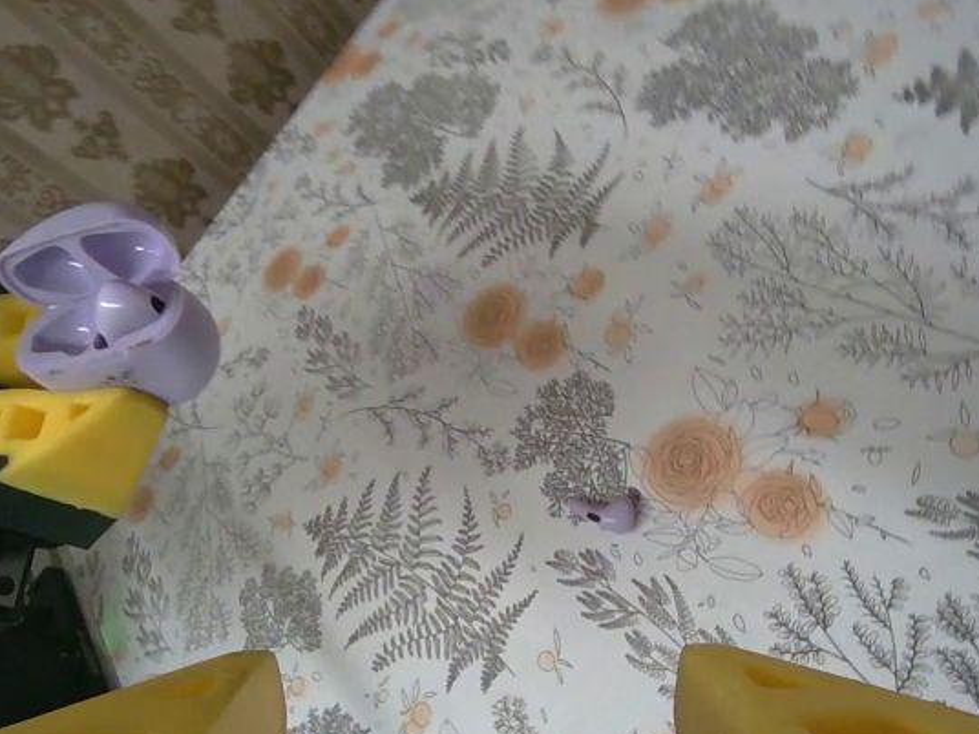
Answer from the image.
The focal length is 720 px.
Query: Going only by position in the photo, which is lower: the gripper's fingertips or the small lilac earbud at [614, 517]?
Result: The gripper's fingertips.
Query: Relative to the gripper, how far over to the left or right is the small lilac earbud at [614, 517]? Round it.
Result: Right 6cm.
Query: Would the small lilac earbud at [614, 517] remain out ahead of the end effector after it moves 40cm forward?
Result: Nope.
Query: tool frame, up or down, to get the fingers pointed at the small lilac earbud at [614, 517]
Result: Down.
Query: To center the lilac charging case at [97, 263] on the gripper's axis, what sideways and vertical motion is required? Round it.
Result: Left 9cm, then up 3cm.
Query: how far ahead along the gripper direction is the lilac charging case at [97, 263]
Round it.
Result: Roughly 10cm.
